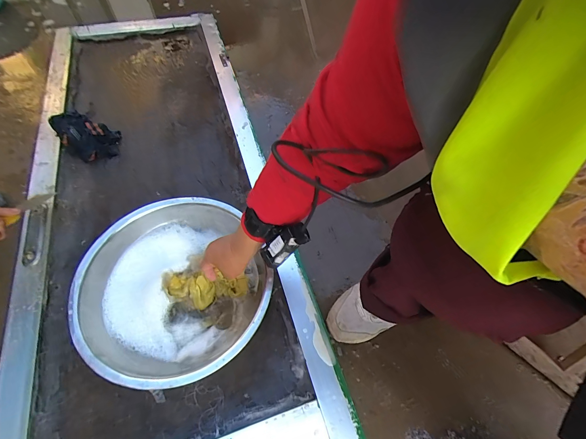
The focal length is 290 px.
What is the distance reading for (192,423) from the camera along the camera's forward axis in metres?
0.464

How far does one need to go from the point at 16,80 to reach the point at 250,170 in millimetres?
757

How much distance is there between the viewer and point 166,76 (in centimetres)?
91.1

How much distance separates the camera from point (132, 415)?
1.544 ft

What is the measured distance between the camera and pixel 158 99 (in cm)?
86.3

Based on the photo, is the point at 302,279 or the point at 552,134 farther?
the point at 302,279

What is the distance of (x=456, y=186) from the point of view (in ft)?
0.508

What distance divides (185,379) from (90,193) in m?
0.512

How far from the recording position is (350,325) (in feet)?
1.706

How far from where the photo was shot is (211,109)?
85.7 centimetres

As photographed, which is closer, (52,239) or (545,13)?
(545,13)

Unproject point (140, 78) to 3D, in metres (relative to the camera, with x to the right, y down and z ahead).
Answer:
(-0.482, -0.448, 0.904)

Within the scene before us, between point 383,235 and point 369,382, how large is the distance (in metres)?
0.325

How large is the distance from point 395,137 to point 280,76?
858 mm

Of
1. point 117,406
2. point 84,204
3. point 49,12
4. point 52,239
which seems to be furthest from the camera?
point 49,12

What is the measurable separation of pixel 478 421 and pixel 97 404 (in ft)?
2.125

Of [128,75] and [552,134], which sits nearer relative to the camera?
[552,134]

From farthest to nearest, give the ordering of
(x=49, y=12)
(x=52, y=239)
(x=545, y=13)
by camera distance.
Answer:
1. (x=49, y=12)
2. (x=52, y=239)
3. (x=545, y=13)

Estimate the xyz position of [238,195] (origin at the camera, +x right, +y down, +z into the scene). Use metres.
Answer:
(-0.134, -0.060, 0.702)

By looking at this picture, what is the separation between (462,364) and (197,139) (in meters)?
0.805

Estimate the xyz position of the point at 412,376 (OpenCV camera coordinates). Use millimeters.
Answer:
(221, 289, 526)

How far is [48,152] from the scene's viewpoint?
70.4 centimetres

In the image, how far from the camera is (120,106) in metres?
0.827
